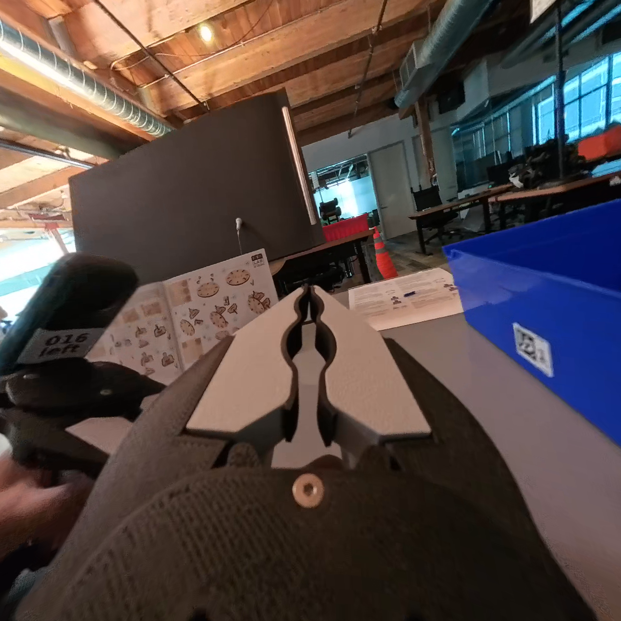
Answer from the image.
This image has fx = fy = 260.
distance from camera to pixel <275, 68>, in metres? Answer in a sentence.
The camera is 3.55 metres from pixel <275, 68>.
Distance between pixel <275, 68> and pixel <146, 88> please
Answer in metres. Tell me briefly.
Around 1.83 metres.
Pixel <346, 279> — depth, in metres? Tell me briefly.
About 3.48 metres from the camera.
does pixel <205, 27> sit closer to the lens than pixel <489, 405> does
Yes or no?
no
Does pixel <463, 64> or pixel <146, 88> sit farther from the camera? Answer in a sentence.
Pixel <463, 64> is the farther one.
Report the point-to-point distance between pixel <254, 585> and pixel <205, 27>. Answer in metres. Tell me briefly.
~4.61 metres
